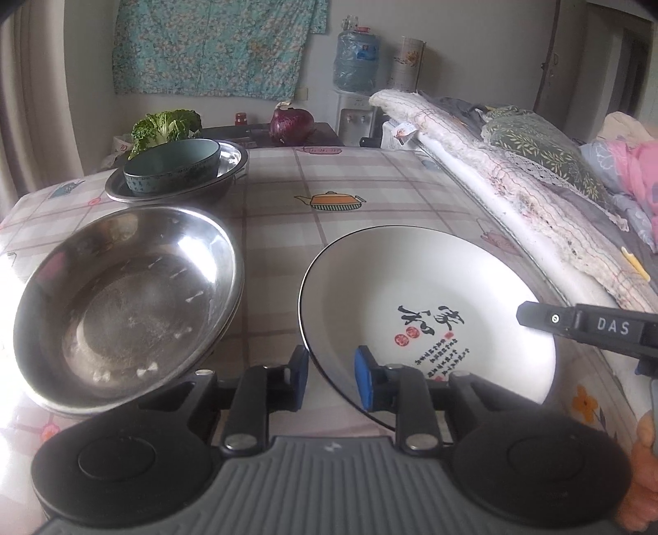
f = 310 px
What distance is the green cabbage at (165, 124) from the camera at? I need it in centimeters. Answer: 51 centimeters
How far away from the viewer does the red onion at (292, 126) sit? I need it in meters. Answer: 0.56 meters
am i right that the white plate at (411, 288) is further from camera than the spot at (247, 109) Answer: no
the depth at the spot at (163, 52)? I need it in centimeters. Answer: 127 centimeters
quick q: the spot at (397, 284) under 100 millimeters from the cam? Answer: no
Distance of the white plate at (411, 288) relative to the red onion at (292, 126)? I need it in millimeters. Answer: 484 millimeters
